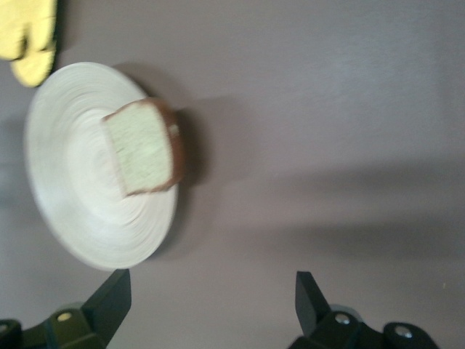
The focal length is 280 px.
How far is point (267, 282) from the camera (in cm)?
35.9
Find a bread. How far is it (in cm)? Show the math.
Position in the image: (142, 129)
Edge pixels: (134, 102), (160, 190)
Apparent size = sqrt((160 - 134)^2 + (190 - 102)^2) = 92 px
Real size: about 11.1 cm
Distance from the camera = focal length * real size / apparent size = 280 * 11.1 / 92 = 33.8 cm
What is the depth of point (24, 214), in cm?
58.1
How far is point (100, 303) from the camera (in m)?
0.117
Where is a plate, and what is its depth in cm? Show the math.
Position in the image: (112, 230)
Edge pixels: (63, 68), (130, 266)
Apparent size = sqrt((130 - 63)^2 + (266 - 68)^2) = 209 px
Real size: about 31.0 cm
Distance from the camera = focal length * real size / apparent size = 280 * 31.0 / 209 = 41.5 cm
